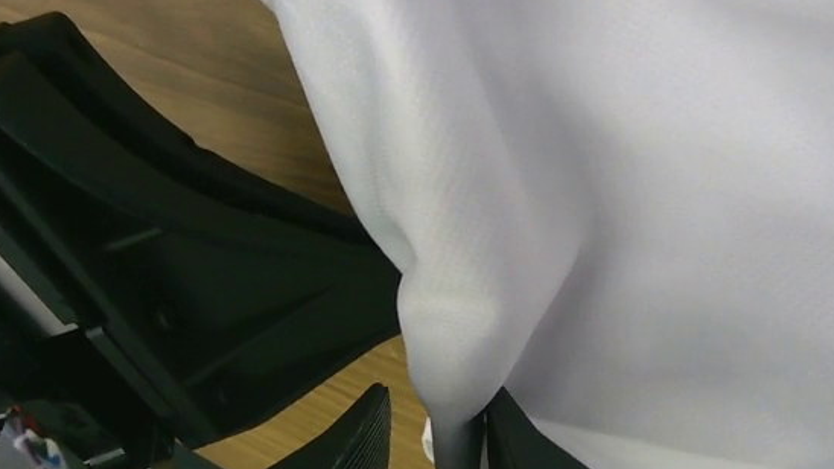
Measured sideways from the fingers, the position of the white cloth @ (653, 178) is 5.4cm to the right.
The white cloth @ (653, 178) lies ahead of the gripper tips, along the gripper axis, by 4.0cm.
